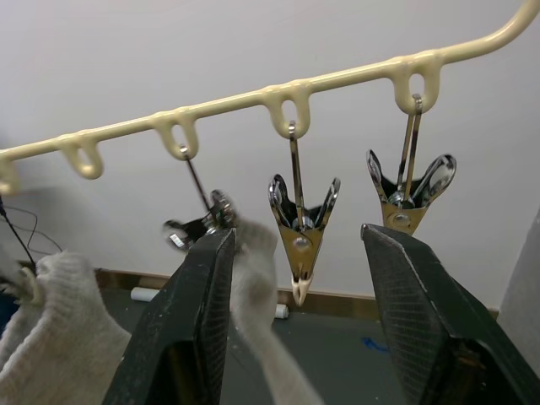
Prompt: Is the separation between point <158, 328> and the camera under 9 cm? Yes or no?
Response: Yes

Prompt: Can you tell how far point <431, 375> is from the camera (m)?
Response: Looks like 0.063 m.

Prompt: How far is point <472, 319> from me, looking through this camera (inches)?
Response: About 2.4 in.

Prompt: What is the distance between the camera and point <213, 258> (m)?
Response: Roughly 0.077 m.

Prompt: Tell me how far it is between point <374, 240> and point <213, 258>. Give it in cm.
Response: About 4.9 cm apart.

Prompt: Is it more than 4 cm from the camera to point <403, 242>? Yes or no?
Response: Yes

